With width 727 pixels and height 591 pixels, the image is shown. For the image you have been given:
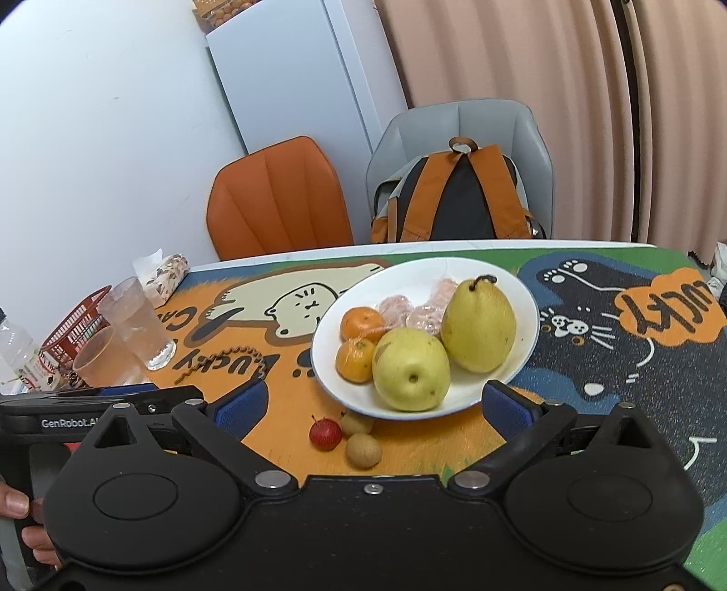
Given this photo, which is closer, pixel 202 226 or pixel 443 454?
pixel 443 454

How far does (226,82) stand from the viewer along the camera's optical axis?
981 mm

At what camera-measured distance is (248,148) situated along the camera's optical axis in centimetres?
113.5

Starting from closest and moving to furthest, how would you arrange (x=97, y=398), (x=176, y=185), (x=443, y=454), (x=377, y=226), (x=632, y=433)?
(x=632, y=433)
(x=97, y=398)
(x=443, y=454)
(x=377, y=226)
(x=176, y=185)

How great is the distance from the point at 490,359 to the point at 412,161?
0.672 metres

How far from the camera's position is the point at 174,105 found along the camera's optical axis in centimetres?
85.7

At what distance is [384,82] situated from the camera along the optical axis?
3.412 ft

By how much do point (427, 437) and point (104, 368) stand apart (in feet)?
1.258

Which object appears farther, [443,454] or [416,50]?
[416,50]

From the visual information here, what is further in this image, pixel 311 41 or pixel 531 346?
pixel 311 41

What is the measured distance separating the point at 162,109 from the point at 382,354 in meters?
1.114

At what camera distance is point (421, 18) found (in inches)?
40.65

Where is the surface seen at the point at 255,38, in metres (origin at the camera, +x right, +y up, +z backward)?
(-0.405, 0.890, -0.849)

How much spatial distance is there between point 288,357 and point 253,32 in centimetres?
112.3

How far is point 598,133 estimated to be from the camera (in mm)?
1065

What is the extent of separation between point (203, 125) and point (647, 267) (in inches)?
50.99

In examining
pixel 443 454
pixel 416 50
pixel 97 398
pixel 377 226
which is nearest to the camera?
pixel 97 398

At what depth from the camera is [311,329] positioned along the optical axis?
1.319ft

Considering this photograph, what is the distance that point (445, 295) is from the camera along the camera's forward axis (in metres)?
0.335

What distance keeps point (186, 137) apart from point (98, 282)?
56.7cm

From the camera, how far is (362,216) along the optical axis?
1153mm

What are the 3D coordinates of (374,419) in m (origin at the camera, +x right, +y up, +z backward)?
(0.001, -0.102, -0.274)

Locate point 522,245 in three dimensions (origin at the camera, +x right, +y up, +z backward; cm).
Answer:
(20.1, 7.3, -42.4)
